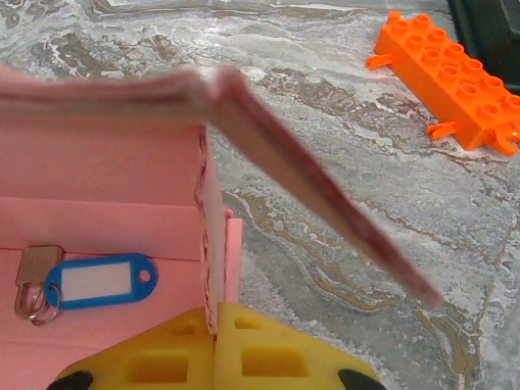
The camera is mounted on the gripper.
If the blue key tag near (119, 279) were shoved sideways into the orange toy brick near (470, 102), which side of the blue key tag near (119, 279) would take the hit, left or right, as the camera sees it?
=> right
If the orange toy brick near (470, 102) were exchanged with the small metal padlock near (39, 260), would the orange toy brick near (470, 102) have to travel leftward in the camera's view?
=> yes
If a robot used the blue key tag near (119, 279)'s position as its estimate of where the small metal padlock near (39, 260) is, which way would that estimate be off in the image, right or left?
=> right
